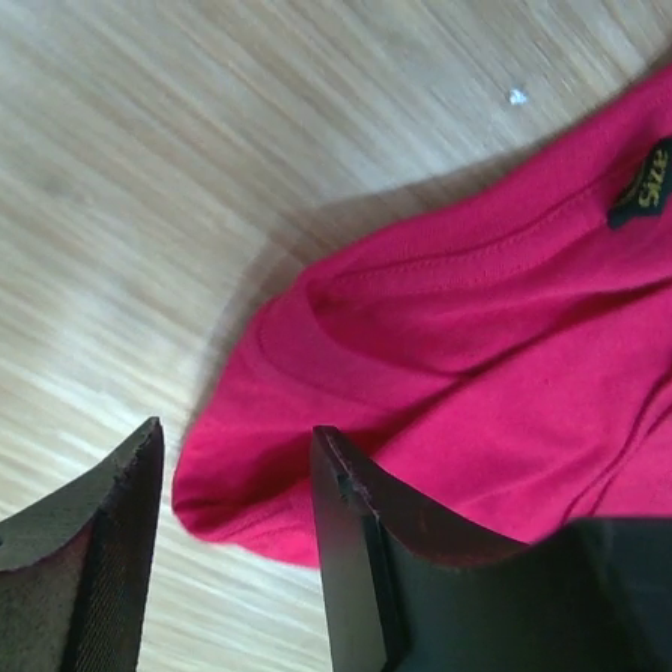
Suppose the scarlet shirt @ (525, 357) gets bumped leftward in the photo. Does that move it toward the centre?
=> Yes.
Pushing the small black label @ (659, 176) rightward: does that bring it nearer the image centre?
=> No.
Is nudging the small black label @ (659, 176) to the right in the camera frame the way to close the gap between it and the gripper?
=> No.
